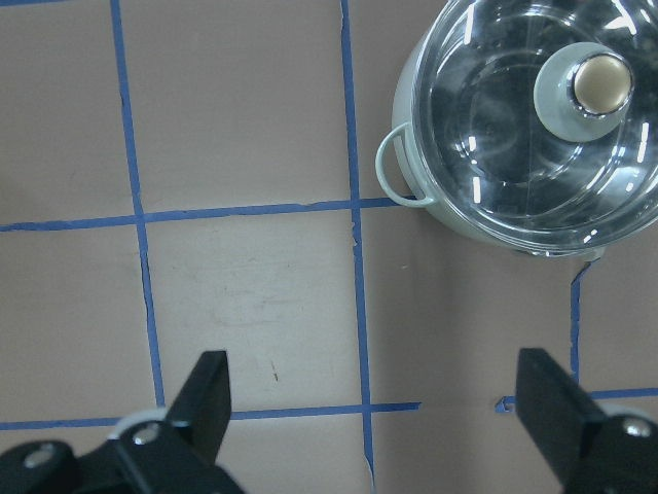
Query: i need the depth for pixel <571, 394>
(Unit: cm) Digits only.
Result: 11.5
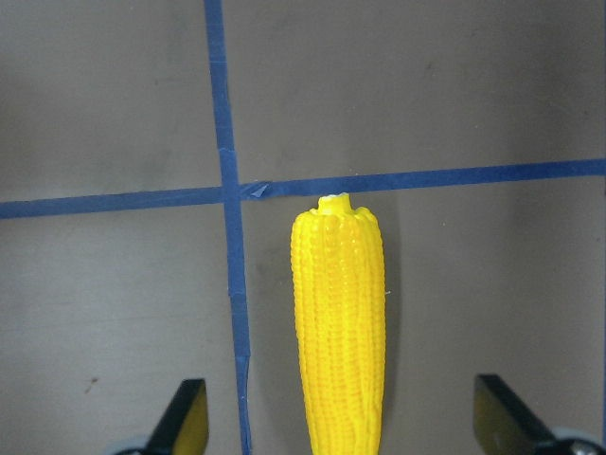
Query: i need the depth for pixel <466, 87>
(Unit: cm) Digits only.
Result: 26.3
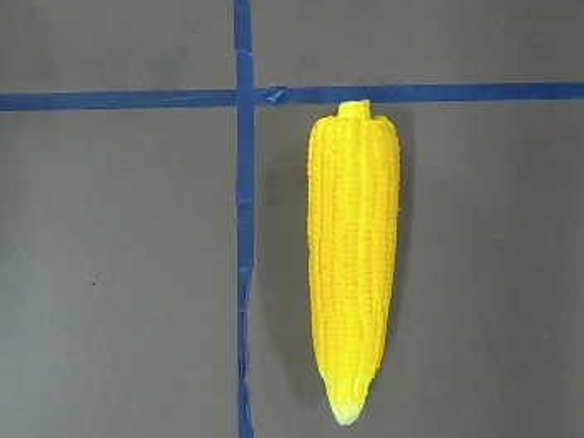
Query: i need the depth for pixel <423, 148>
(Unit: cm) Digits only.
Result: 47.5
